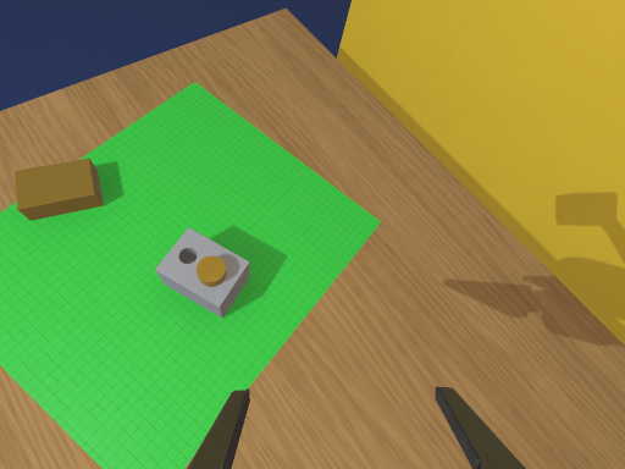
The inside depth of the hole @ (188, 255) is 1.3 in.
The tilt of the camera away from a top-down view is 26°.
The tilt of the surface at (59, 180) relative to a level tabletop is 0°.
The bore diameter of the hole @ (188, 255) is 0.6 in.
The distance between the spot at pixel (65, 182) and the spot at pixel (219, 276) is 7.9 in.
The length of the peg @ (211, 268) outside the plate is 0.5 in.
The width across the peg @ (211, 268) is 1.0 in.
